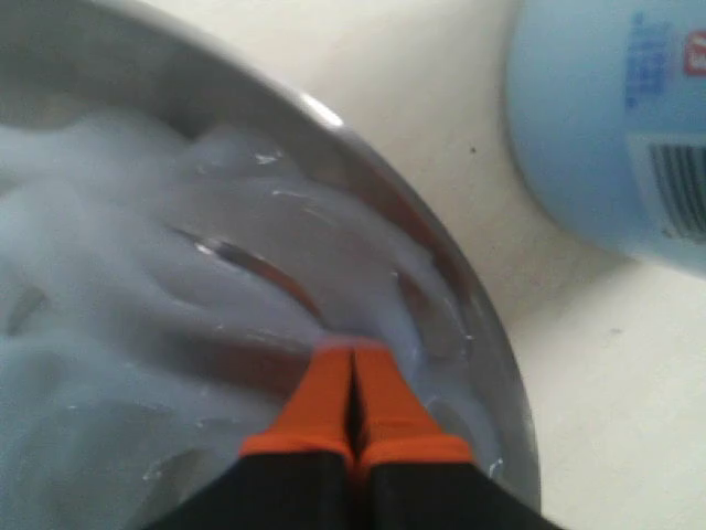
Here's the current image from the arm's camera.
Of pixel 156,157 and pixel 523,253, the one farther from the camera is pixel 523,253.
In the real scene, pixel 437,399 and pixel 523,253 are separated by 1.6 inches, point to point.
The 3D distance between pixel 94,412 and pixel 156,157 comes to 2.1 inches.
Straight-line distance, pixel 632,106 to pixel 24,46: 3.9 inches.
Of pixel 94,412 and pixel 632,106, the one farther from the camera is pixel 94,412.
